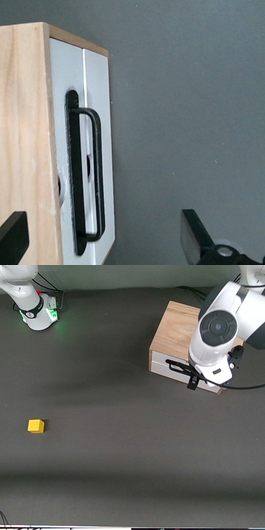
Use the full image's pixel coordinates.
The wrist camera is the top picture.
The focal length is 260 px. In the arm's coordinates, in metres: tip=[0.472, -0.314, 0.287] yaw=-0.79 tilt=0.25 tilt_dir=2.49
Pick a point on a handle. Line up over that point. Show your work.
Handle: pixel (98, 181)
Where the gripper would land: (159, 143)
Offset right in the picture ≈ -0.053 m
Offset up in the picture ≈ -0.017 m
Picture right, in the arm's axes = (cos(yaw), sin(yaw)) = (cos(-0.79), sin(-0.79)) = (0.704, -0.710)
Picture up, in the arm's axes = (-sin(yaw), cos(yaw)) = (0.710, 0.704)
Move = offset right · picture right + offset up · picture up = -0.053 · (0.704, -0.710) + (-0.017) · (0.710, 0.704) = (-0.049, 0.026) m
Target = tip + move = (0.472, -0.314) + (-0.049, 0.026) = (0.423, -0.288) m
Distance to move = √((-0.049)² + 0.026²) = 0.055 m
Lined up already (within 0.02 m)? 0.055 ≥ 0.02, so no
